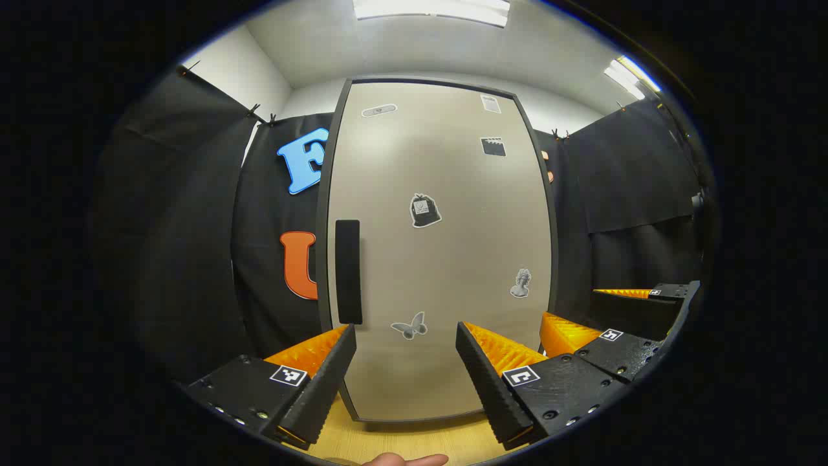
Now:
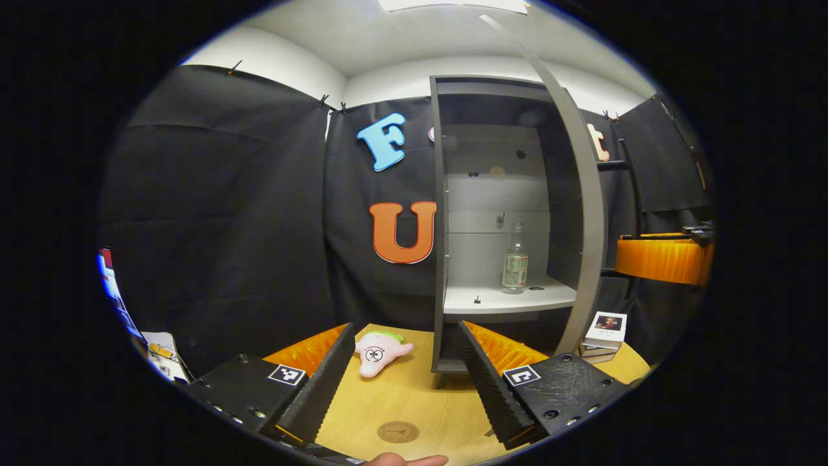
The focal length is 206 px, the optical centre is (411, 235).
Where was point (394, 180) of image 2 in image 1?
[307, 205]
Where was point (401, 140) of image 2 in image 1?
[321, 159]
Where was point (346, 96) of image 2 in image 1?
[284, 108]
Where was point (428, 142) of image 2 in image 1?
hidden
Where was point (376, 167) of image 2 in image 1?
[292, 189]
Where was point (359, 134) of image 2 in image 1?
[280, 151]
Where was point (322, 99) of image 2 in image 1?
[252, 109]
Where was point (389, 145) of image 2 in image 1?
[308, 164]
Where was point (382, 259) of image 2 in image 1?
[294, 294]
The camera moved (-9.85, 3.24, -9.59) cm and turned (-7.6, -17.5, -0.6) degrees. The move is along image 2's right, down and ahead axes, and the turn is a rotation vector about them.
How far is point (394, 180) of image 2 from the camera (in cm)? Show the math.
Match in image 1: (307, 205)
Lens distortion: too large to triangulate
Depth ~ 88.8 cm
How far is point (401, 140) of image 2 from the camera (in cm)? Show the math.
Match in image 1: (321, 159)
Lens distortion: too large to triangulate
Depth ~ 90.0 cm
